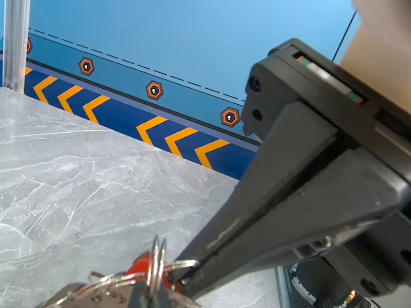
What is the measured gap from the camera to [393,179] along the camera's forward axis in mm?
104

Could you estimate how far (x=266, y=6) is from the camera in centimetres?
59.7

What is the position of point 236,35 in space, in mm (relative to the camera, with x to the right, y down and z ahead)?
(62, -246, 620)

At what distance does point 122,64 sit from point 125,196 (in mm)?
360

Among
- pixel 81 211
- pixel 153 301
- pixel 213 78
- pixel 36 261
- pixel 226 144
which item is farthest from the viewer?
pixel 226 144

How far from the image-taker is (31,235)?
312mm

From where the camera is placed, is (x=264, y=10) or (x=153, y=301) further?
(x=264, y=10)

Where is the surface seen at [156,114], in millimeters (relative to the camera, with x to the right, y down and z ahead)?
(-131, -96, 697)

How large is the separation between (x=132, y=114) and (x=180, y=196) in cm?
29.5

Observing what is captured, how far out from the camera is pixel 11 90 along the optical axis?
0.633m

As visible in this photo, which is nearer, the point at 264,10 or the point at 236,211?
the point at 236,211

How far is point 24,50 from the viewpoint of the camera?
661 mm

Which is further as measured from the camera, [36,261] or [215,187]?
[215,187]

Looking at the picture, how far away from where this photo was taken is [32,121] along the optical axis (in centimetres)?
54.3

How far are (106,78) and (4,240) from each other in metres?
0.481

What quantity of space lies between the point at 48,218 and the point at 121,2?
501 mm

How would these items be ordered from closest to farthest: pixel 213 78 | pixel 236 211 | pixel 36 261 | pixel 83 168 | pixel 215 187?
pixel 236 211, pixel 36 261, pixel 83 168, pixel 215 187, pixel 213 78

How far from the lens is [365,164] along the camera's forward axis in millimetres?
106

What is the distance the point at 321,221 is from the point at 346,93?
5.2cm

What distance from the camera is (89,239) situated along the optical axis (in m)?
0.346

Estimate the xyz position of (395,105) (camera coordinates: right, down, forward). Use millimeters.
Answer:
(74, -19, 128)

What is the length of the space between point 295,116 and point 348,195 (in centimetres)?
3.1

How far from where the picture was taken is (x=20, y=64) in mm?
668
